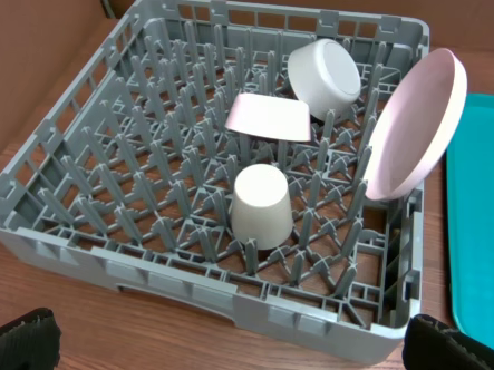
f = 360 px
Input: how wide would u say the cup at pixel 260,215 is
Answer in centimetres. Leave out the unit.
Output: 6.5
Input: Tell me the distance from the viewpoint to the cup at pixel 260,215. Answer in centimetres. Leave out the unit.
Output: 38.7
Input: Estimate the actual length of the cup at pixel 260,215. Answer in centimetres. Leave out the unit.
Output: 10.2
